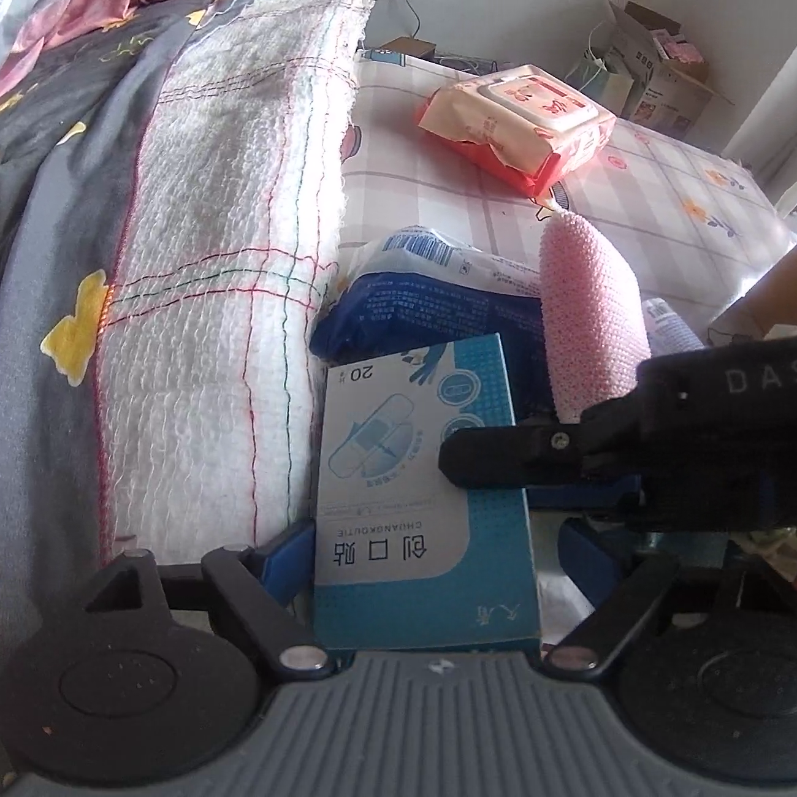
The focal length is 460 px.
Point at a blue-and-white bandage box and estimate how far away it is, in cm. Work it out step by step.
Pixel: (423, 466)
Endpoints: (318, 493), (524, 492)
Size in pixels = √((524 − 318)² + (493 − 492)²) = 206 px
Actual size ≈ 6.4 cm
Depth = focal length × actual size / size in pixels = 460 × 6.4 / 206 = 14.3 cm
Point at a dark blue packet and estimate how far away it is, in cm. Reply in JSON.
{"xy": [423, 306], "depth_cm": 19.3}
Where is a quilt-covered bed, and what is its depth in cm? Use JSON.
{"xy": [208, 276], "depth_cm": 16.5}
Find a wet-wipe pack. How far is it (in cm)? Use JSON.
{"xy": [516, 129], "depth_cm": 28.5}
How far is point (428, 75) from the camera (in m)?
0.376
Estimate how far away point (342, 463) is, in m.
0.146
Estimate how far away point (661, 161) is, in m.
0.422
